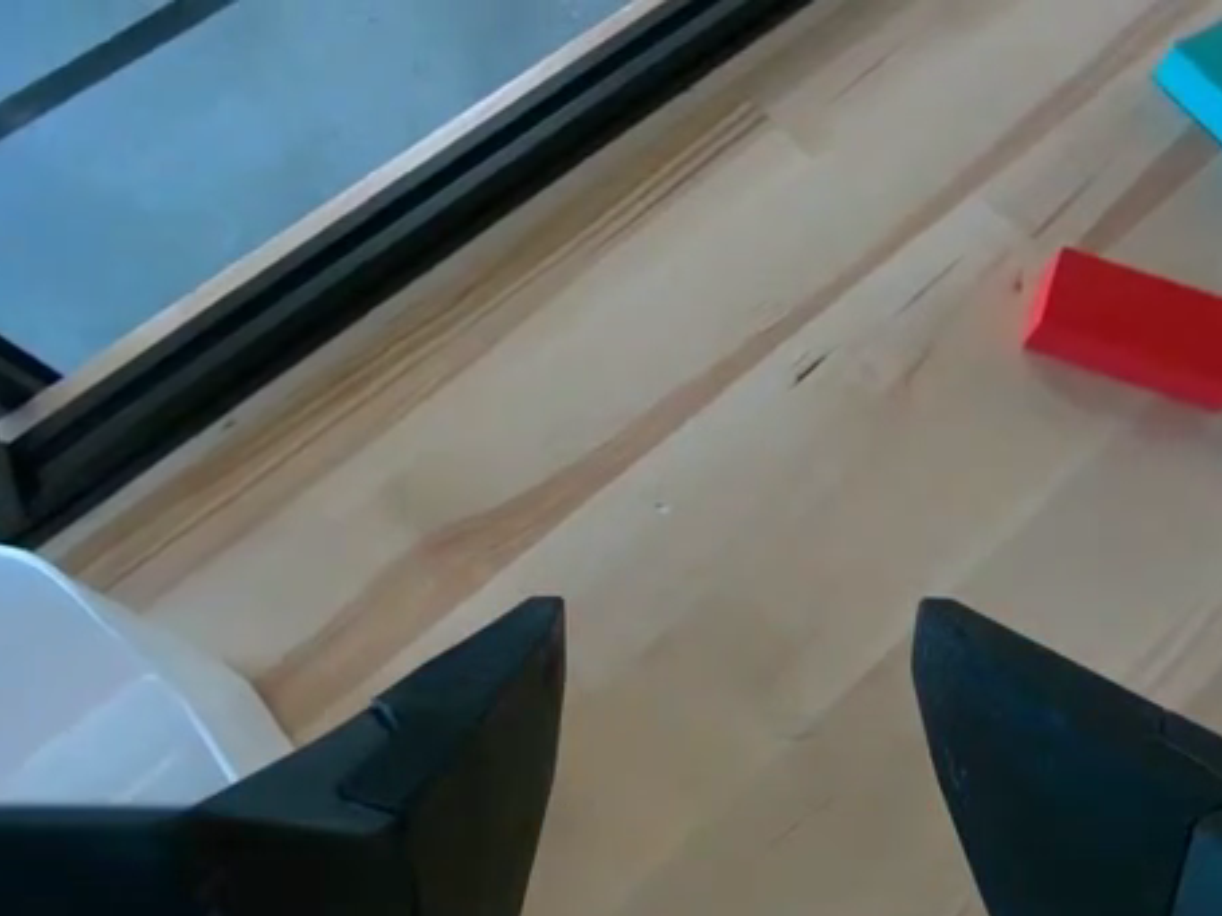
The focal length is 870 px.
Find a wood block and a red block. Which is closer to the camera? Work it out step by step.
Wood block: pixel (1220, 76), depth: about 28.7 cm
Red block: pixel (1126, 323), depth: about 25.5 cm
Depths: 25.5 < 28.7
Closer: red block
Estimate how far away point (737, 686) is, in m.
0.234
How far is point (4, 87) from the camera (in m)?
1.450
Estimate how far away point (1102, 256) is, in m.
0.279
